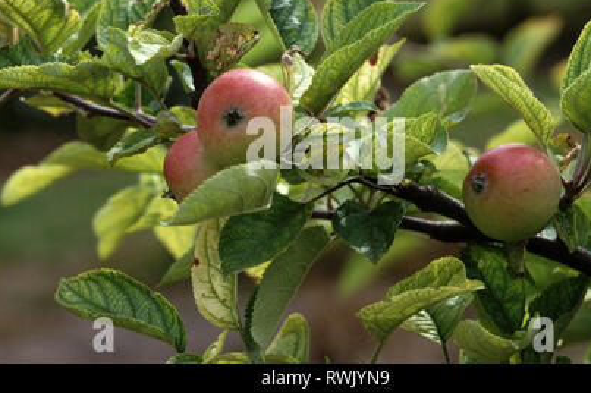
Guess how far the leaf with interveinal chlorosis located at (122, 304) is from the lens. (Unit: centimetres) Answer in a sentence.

The camera sees the leaf with interveinal chlorosis located at (122, 304) at a depth of 77.5 cm.

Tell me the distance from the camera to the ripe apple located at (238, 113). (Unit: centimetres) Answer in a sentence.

The estimated depth of the ripe apple located at (238, 113) from the camera is 67.1 cm.

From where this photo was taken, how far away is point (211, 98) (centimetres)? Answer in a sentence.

The estimated depth of point (211, 98) from the camera is 68.5 cm.

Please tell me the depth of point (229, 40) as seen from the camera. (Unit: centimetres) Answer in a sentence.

Point (229, 40) has a depth from the camera of 72.5 cm.

